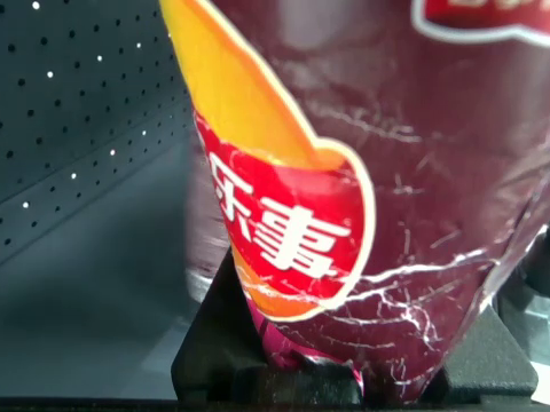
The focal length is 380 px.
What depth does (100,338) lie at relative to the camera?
0.277m

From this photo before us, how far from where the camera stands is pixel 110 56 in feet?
1.019

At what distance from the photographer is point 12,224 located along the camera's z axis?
29.4 cm

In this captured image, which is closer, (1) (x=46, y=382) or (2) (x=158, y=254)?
(1) (x=46, y=382)

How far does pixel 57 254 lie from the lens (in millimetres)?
318

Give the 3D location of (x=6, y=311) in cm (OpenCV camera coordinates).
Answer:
(-18.8, 7.5, 27.3)

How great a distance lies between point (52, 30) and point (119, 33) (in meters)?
0.060

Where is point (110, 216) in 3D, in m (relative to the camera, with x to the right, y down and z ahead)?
(-0.153, 0.010, 0.362)

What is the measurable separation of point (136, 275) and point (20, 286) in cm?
8.1

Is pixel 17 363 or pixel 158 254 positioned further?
pixel 158 254

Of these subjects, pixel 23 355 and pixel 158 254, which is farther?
pixel 158 254

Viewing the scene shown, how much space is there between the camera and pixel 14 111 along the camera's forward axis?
260mm

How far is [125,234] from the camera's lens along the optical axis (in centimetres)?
35.3

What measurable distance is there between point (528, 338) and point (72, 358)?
418mm

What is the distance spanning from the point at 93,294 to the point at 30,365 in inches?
2.49

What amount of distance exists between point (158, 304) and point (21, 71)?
0.623 feet

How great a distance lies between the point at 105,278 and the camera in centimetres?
31.5

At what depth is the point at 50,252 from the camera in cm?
31.7

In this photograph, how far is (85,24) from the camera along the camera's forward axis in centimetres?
27.8

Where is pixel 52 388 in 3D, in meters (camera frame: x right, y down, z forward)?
(-0.141, 0.116, 0.245)
